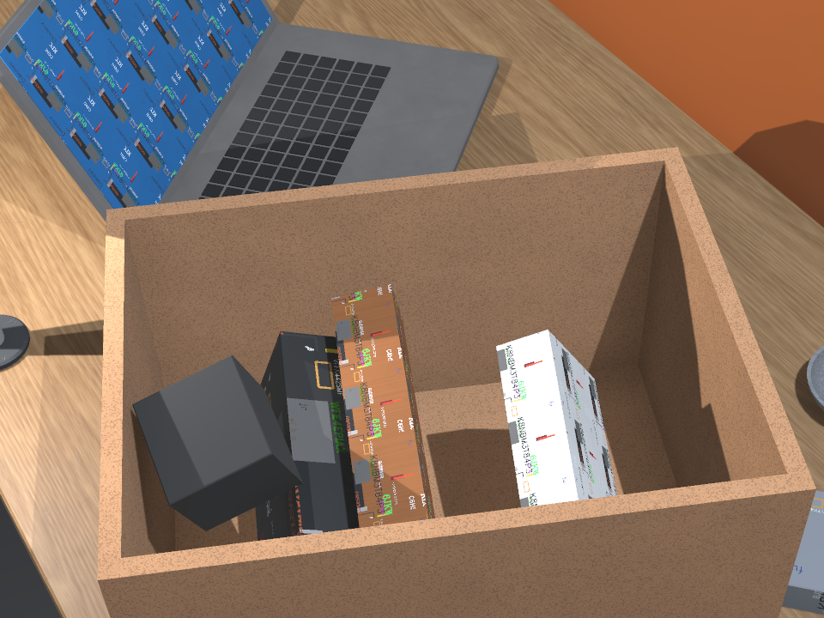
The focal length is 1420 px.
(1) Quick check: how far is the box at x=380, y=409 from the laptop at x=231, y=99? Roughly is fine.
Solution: About 56cm.
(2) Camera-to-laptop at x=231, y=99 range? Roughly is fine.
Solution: About 139cm.
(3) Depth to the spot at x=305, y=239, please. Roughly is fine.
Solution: About 100cm.
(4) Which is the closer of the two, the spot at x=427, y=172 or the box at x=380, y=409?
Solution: The box at x=380, y=409.
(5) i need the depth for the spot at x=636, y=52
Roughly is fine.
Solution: About 141cm.
